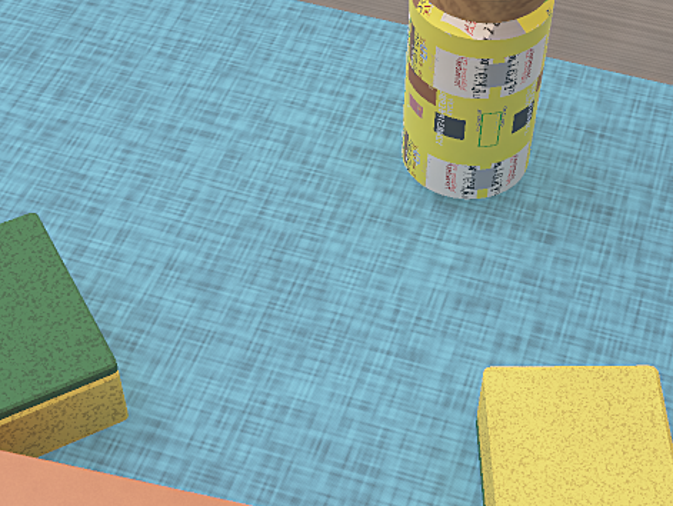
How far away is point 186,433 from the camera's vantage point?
1.703ft

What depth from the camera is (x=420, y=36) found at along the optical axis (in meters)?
0.544

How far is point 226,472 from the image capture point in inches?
19.96

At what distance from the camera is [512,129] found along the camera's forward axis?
0.569 metres

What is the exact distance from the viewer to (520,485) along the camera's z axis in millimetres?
460
